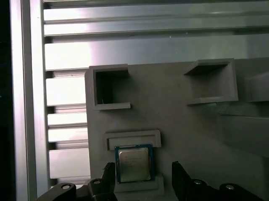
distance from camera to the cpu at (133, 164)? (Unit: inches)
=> 6.4 inches
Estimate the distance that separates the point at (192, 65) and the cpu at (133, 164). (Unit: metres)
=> 0.111 metres
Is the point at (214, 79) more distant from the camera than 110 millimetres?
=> Yes
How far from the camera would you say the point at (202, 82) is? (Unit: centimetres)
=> 18.2 centimetres
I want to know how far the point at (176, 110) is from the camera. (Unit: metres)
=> 0.181 metres
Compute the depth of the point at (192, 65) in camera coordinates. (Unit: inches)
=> 6.2 inches
